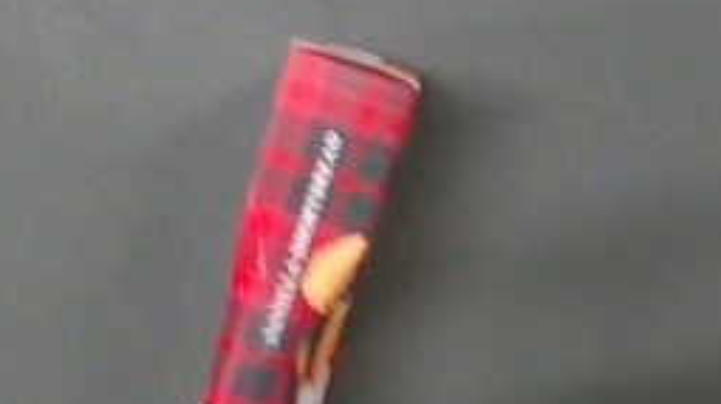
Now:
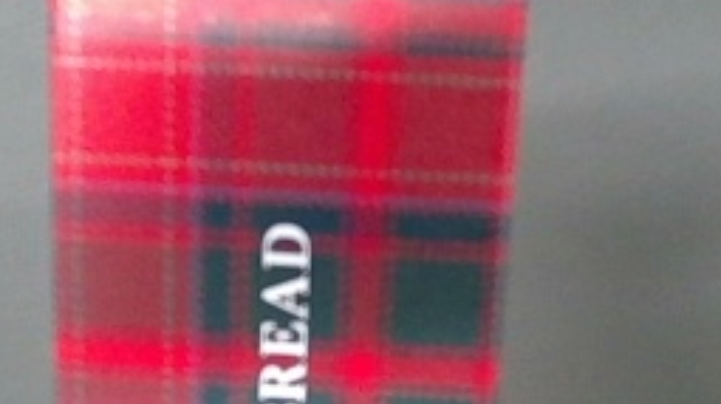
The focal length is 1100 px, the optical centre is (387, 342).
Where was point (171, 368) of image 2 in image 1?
moved
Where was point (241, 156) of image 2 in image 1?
moved
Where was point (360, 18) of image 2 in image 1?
moved
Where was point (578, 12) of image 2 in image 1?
out of view
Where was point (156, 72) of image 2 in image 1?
moved
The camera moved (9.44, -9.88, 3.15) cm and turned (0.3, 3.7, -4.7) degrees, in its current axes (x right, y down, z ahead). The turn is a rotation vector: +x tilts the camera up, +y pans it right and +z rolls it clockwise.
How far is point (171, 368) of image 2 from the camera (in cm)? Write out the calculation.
Match in image 1: it moved, so can't triangulate
Estimated depth ~ 9.3 cm
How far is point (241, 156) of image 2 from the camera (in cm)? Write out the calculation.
Match in image 1: it moved, so can't triangulate
Estimated depth ~ 8.9 cm
